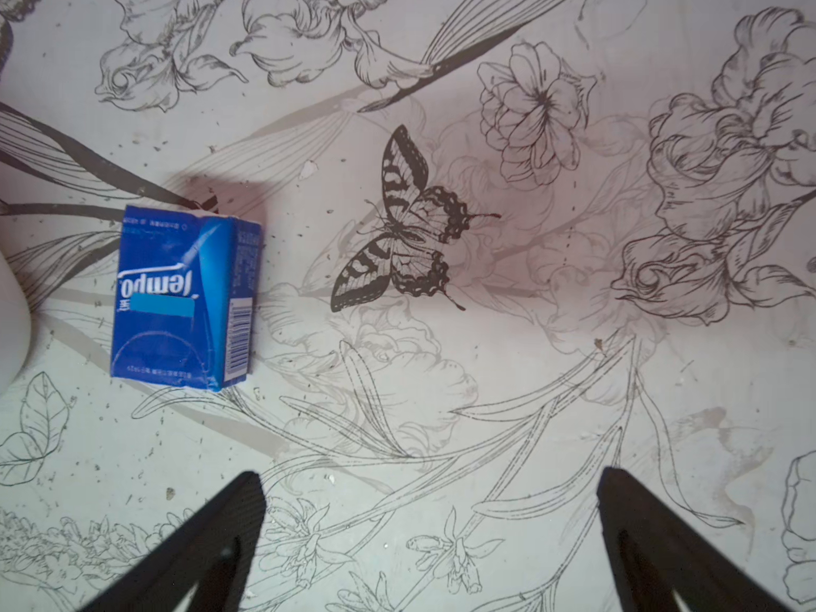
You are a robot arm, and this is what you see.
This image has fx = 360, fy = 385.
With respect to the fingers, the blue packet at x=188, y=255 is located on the left.
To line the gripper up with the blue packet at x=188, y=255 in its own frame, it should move 0.11 m to the left and 0.03 m up.
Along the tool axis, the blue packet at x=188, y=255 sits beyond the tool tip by 0.08 m.
